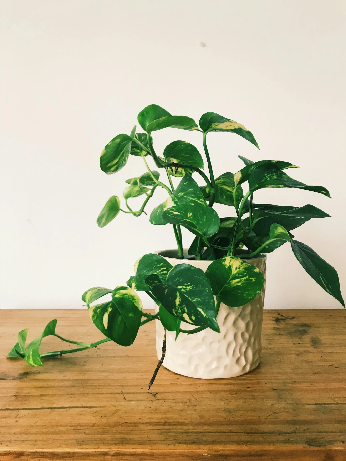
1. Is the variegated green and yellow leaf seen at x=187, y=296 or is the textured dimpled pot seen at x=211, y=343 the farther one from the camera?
textured dimpled pot
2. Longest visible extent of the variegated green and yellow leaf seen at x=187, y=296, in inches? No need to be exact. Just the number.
4
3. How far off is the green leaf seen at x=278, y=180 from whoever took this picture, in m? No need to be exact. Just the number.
0.54
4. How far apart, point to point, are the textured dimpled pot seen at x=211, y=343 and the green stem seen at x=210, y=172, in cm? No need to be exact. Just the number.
22
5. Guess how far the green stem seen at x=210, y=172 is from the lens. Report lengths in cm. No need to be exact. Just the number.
60
